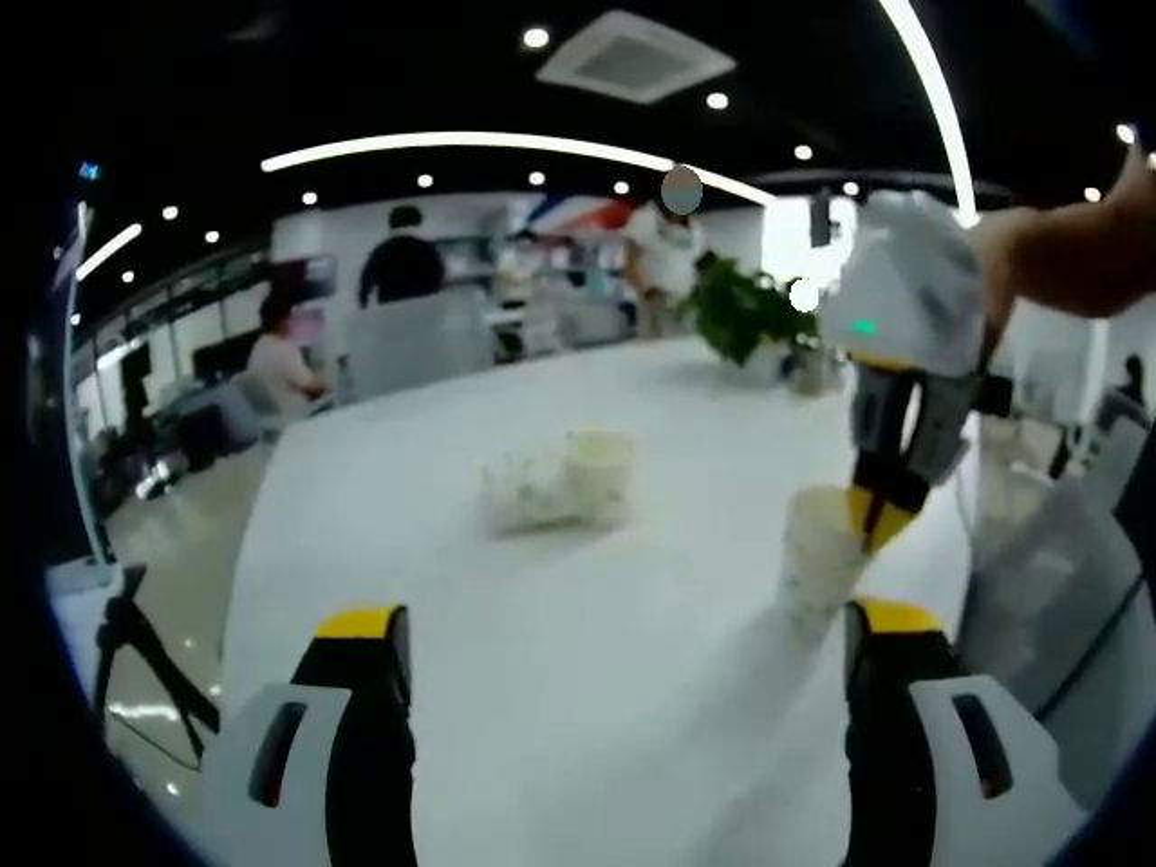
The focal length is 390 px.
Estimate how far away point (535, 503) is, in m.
0.375
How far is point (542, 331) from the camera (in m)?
2.705
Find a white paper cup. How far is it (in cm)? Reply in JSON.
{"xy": [591, 477], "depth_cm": 36.3}
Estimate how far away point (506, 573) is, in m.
0.336
